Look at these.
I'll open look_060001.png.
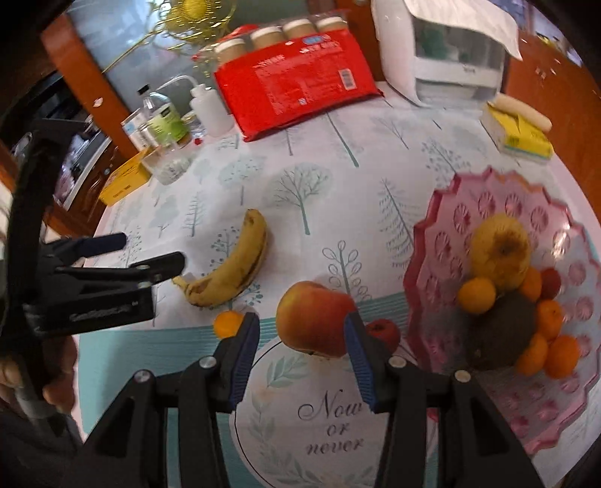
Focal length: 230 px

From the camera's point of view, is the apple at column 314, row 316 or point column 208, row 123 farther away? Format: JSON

{"answer": "point column 208, row 123"}

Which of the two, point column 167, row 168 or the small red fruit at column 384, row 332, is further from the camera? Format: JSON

{"answer": "point column 167, row 168"}

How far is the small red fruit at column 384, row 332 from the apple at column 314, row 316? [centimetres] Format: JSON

{"answer_cm": 6.1}

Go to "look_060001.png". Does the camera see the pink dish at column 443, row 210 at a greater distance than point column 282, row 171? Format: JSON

{"answer": false}

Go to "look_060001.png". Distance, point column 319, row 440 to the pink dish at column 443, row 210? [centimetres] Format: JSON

{"answer_cm": 23.3}

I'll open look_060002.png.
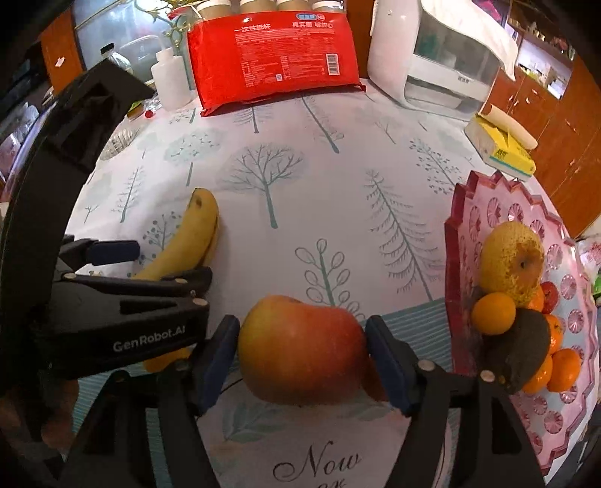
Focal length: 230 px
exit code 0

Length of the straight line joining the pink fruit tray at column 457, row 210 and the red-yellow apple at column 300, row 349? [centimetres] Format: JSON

{"answer_cm": 12.5}

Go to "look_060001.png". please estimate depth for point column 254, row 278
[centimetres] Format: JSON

{"answer_cm": 25.3}

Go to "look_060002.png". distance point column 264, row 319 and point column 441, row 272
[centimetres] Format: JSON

{"answer_cm": 16.1}

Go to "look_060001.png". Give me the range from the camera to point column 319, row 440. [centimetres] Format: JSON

{"answer_cm": 16.1}

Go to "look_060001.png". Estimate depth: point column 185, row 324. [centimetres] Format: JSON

{"answer_cm": 24.6}

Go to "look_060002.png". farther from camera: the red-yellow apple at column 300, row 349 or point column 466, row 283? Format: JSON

{"answer": "point column 466, row 283"}

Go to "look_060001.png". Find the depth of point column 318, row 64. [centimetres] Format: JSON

{"answer_cm": 29.6}

